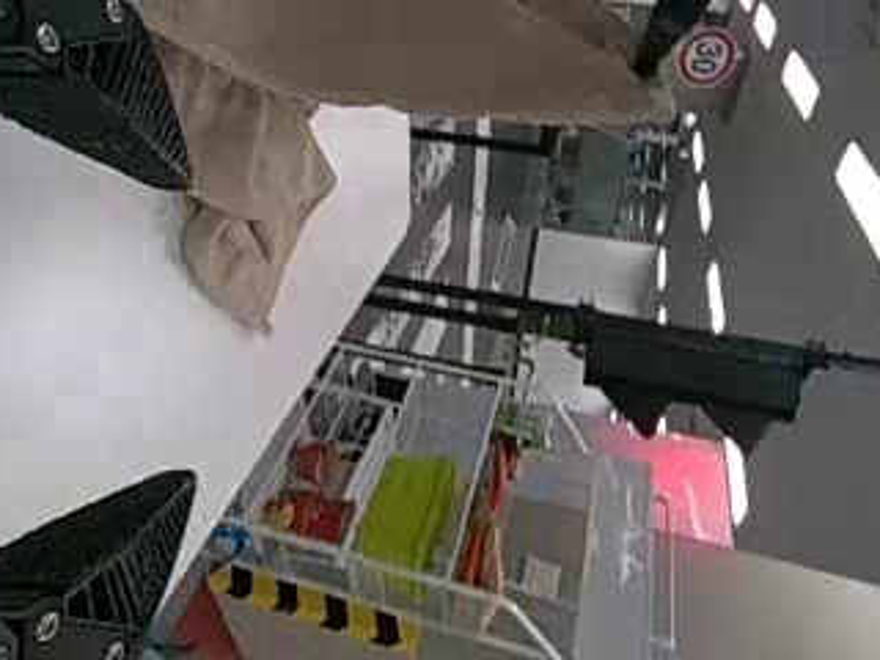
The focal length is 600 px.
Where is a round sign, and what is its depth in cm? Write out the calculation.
Pixel: (710, 48)
Opposite edges: (680, 57), (735, 57)
Apparent size = 735 - 680 = 55 px
Physical size ≈ 44.3 cm
Depth = focal length × physical size / apparent size = 600 × 44.3 / 55 = 483.3 cm
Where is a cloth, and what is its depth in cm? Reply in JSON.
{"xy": [262, 171], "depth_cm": 44.4}
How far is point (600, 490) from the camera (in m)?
1.913
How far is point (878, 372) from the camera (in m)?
1.969
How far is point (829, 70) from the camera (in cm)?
479.3
